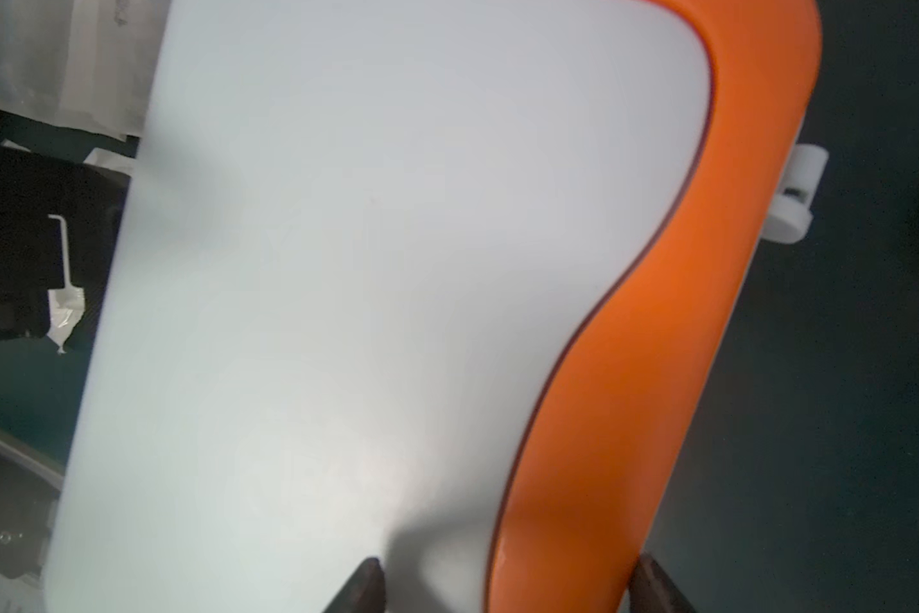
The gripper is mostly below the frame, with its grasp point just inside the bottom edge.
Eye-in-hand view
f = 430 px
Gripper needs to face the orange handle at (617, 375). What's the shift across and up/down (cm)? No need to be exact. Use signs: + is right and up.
(2, 5)
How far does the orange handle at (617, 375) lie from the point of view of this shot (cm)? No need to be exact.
8
